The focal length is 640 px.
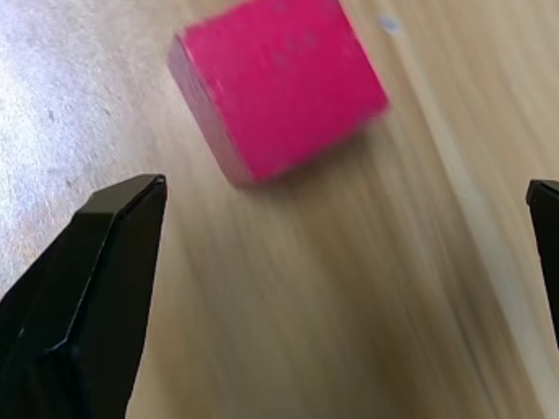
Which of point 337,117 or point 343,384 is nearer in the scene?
point 337,117

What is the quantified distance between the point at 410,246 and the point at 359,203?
0.067ft

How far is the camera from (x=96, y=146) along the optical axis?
17.5 centimetres

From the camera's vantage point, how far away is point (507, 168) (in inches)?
7.87

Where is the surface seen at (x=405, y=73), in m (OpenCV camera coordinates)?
(0.039, -0.042, 0.194)

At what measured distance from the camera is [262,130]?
0.480ft

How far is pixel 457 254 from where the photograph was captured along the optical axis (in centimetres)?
19.9

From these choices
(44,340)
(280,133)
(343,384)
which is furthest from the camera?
(343,384)

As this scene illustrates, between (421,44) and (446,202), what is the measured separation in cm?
4.9

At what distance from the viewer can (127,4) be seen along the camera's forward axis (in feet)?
0.578

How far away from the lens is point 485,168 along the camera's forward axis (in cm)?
19.8

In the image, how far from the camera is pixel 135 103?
0.580 feet

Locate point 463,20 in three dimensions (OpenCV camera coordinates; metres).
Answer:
(0.059, -0.060, 0.199)

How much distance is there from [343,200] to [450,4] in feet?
0.237

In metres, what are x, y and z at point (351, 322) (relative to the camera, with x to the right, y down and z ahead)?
(0.022, 0.033, 0.191)

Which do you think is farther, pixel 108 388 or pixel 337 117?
pixel 337 117

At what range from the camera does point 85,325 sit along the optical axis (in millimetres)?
84

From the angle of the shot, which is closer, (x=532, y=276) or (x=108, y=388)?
(x=108, y=388)

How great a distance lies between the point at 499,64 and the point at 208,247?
10.9 cm

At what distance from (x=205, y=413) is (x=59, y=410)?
0.336ft

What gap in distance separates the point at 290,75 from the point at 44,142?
0.072 metres

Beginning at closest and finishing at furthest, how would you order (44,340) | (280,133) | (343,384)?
(44,340) < (280,133) < (343,384)

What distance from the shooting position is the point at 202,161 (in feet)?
0.592
